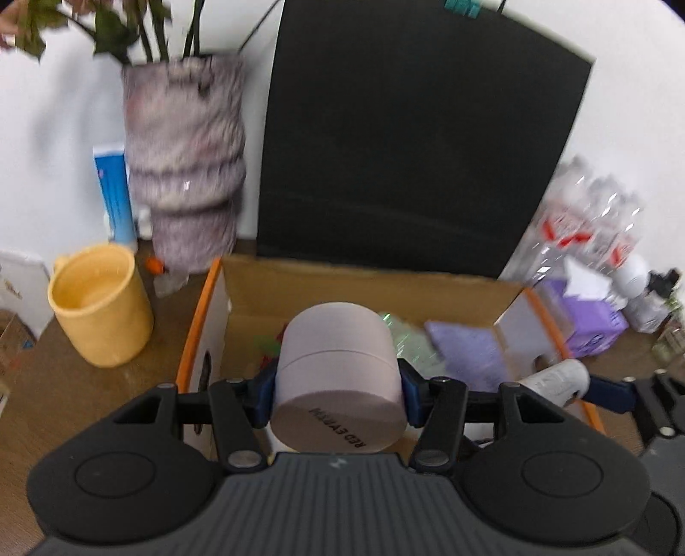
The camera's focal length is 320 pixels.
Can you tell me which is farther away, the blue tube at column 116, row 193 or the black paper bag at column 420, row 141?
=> the blue tube
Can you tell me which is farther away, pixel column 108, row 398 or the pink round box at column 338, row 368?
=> pixel column 108, row 398
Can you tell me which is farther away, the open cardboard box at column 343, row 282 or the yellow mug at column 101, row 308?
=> the open cardboard box
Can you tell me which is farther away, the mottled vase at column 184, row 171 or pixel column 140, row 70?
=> the mottled vase at column 184, row 171
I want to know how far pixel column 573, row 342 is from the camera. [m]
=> 0.308 meters
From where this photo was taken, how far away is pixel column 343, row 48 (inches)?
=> 7.2 inches
